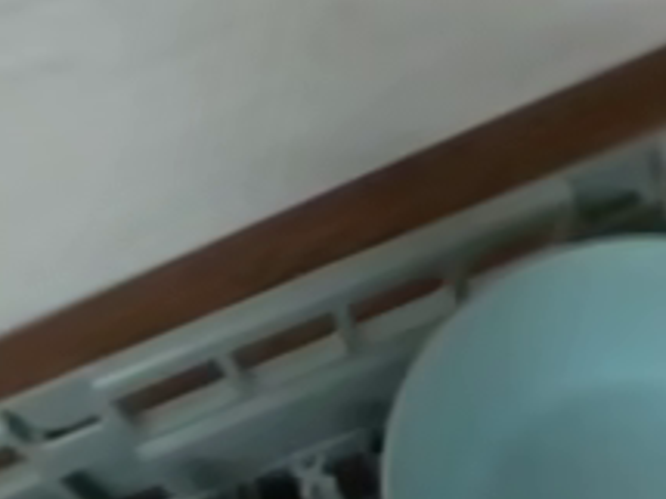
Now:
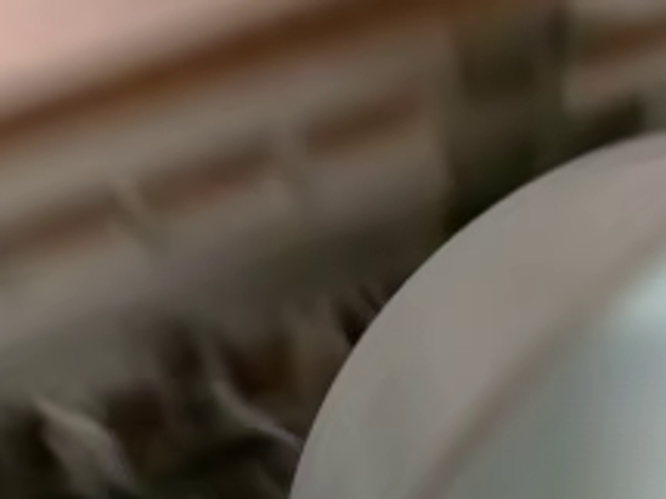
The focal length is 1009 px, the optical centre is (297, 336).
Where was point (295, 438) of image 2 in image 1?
hidden
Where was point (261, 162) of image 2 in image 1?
[435, 283]
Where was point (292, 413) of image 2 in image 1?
hidden
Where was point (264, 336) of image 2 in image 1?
hidden
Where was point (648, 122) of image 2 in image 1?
out of view
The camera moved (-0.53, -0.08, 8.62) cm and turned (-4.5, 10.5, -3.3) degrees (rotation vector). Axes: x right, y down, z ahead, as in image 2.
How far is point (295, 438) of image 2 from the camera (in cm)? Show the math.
Match in image 1: hidden, so can't triangulate
Depth by eye ≈ 27.8 cm
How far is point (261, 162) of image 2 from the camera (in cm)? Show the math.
Match in image 1: (435, 283)
Lens distortion: small
Corrected for the turn = (435, 283) rotated by (4.5, -10.5, 3.3) degrees = (255, 206)
Shift in y = 206 − 162 = 44 px
Pixels from centre = 206 − 336 = -130 px
Depth = (focal length × move down − pixels from centre × move ahead) ÷ shift = (1009 × (-0.08) − (-130) × 8.62) ÷ 44 = (-80.72 − (-1120.6)) ÷ 44 = 1039.88 ÷ 44 = 23.6 cm
